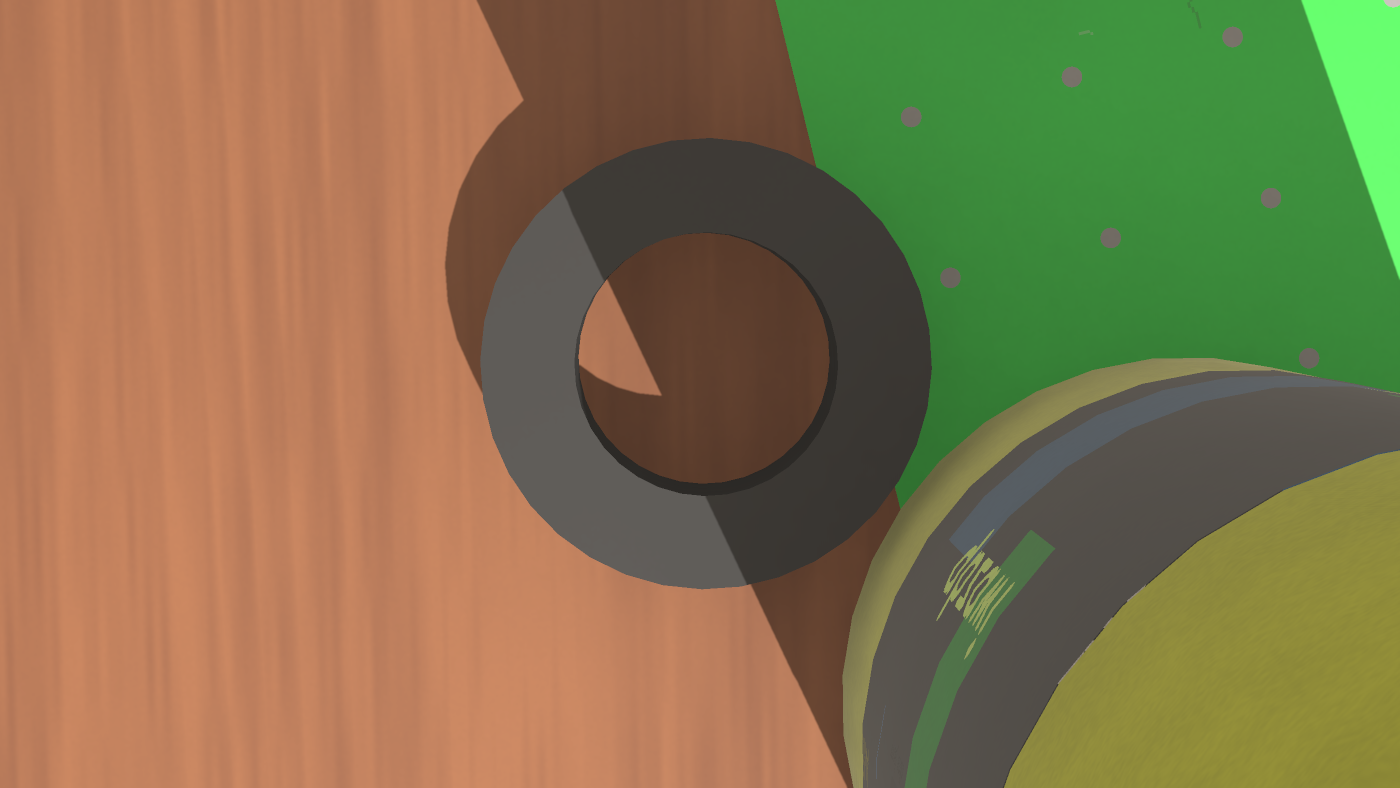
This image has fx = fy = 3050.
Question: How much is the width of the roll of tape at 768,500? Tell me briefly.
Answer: 5 centimeters wide.

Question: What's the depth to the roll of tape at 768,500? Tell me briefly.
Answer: Roughly 37 centimeters.

